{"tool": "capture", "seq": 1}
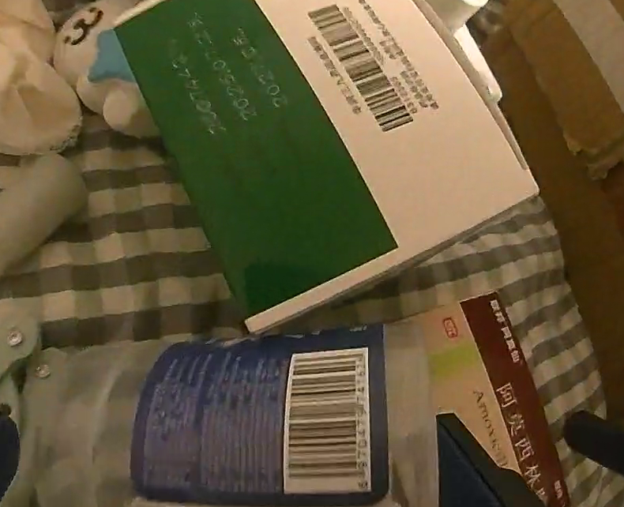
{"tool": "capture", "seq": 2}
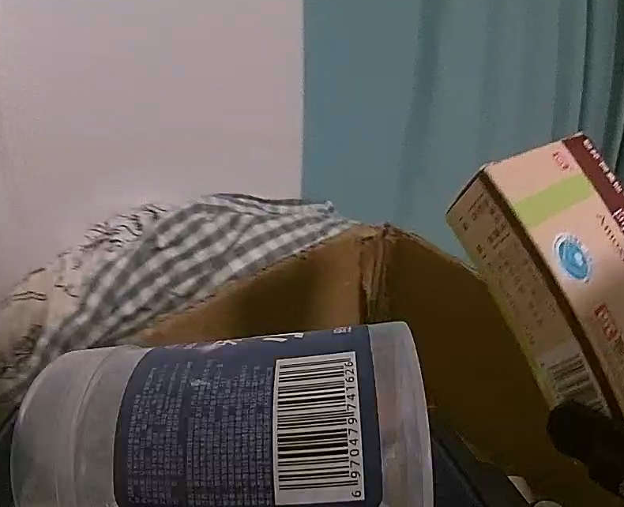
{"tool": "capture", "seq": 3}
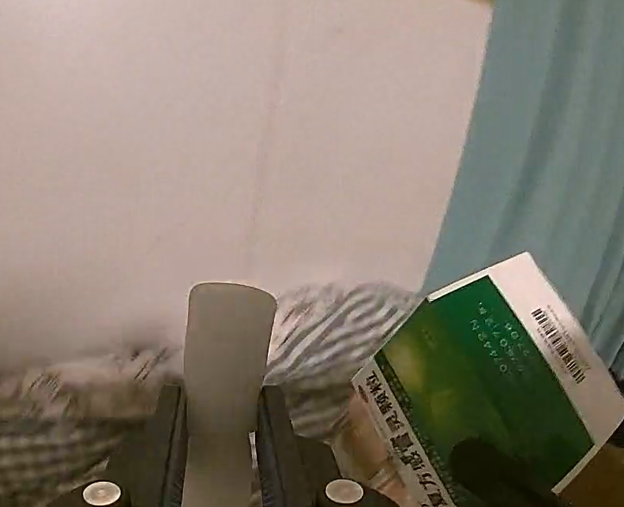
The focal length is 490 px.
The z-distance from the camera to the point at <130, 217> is 39.1 cm.
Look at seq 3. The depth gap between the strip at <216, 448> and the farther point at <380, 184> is 49.0 cm.
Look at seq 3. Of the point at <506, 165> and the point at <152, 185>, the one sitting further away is the point at <506, 165>.
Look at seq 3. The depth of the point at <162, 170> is 39.3 cm.
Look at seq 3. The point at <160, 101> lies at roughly 36.3 cm from the camera.
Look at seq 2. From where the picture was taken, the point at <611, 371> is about 10.9 cm away.
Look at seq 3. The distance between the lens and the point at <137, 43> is 32.6 cm.
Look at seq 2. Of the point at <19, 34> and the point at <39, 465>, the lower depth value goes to the point at <39, 465>.
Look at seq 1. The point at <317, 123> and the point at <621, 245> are 17.2 cm apart.
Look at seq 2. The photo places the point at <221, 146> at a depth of 43.0 cm.
